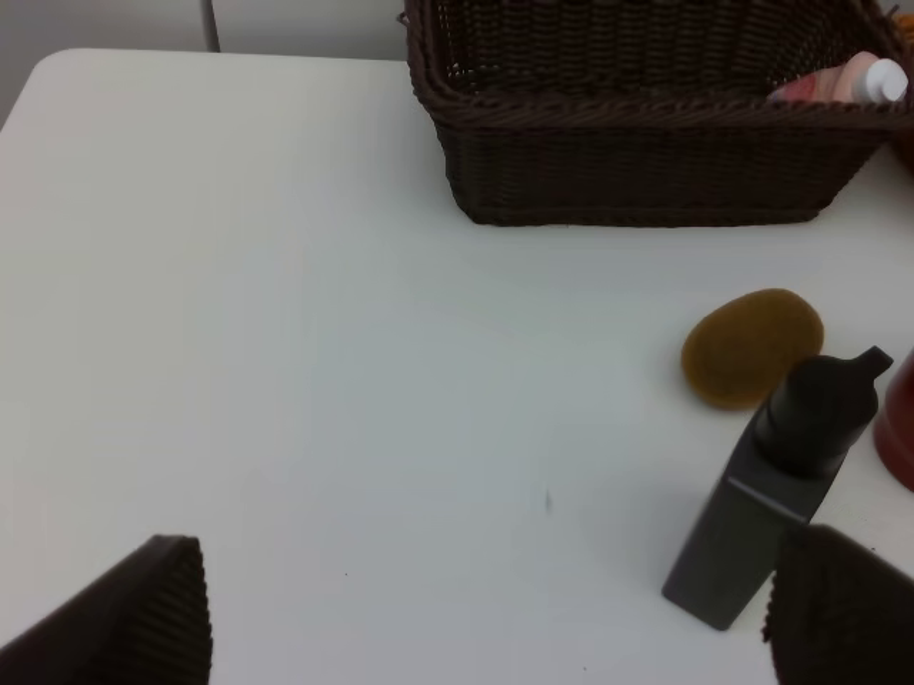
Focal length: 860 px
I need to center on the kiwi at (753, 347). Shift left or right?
right
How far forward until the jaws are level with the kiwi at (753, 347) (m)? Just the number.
0.339
